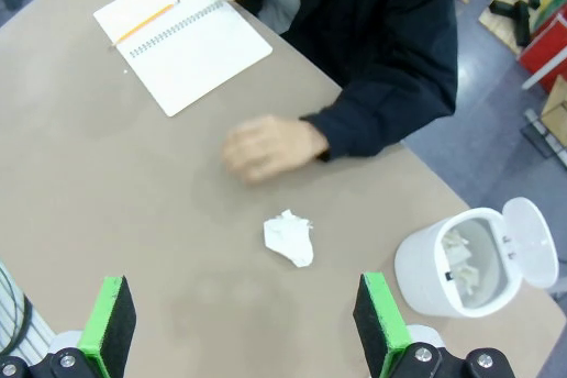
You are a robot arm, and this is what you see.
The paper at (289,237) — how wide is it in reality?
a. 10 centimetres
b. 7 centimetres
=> b. 7 centimetres
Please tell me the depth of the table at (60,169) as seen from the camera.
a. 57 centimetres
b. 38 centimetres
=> a. 57 centimetres
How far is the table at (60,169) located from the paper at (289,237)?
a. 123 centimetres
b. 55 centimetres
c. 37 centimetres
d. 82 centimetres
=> c. 37 centimetres
